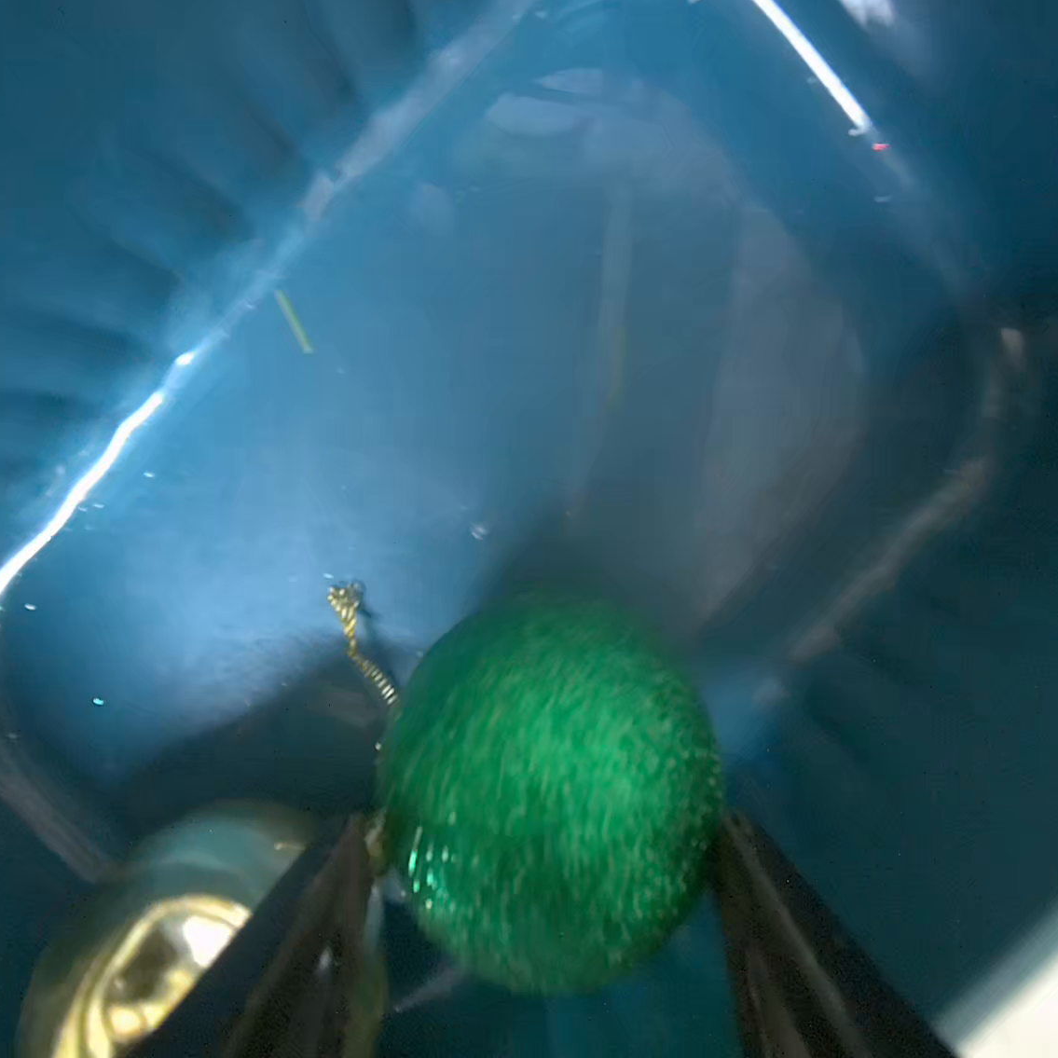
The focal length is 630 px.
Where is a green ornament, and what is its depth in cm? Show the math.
Position in the image: (552, 772)
Opposite edges: (380, 796), (721, 796)
Size in pixels = 721 − 380 = 341 px
Actual size ≈ 5.0 cm
Distance = focal length × actual size ÷ size in pixels = 630 × 5.0 ÷ 341 = 9.2 cm
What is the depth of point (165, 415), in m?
0.128
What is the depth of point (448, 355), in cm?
13.0
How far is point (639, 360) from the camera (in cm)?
13.2
